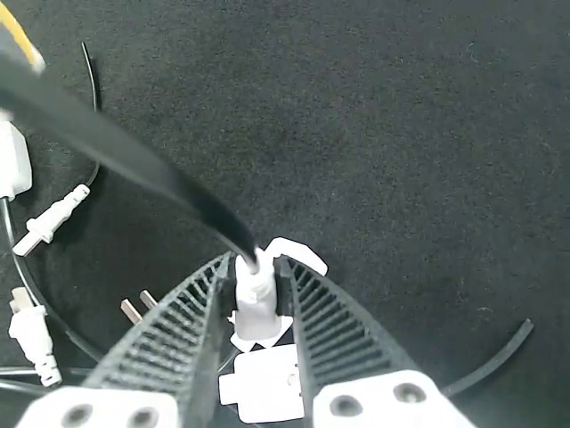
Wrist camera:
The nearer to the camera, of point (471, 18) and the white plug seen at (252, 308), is the white plug seen at (252, 308).
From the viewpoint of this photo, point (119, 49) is thirty centimetres away.
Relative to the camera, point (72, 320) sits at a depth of twenty-two centimetres.
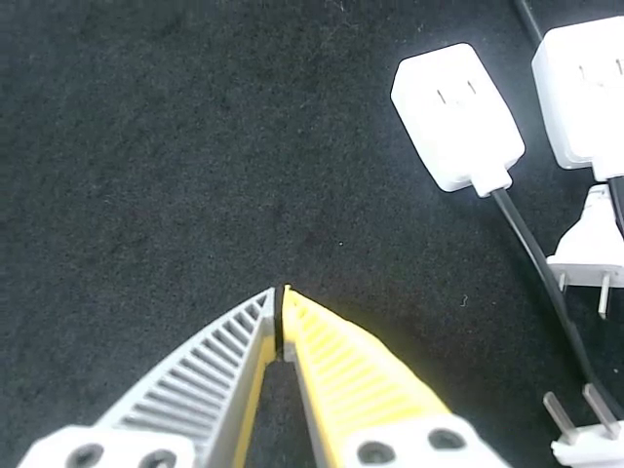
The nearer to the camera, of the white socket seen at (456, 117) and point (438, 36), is the white socket seen at (456, 117).
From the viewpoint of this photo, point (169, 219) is seventeen centimetres away.
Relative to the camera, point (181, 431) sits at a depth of eight centimetres.
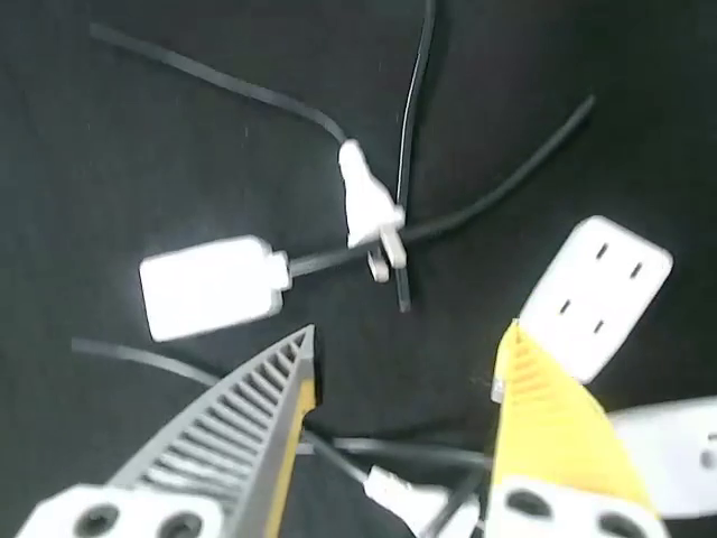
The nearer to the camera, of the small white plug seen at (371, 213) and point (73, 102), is the small white plug seen at (371, 213).
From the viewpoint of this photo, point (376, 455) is nineteen centimetres away.
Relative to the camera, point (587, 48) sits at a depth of nineteen centimetres.
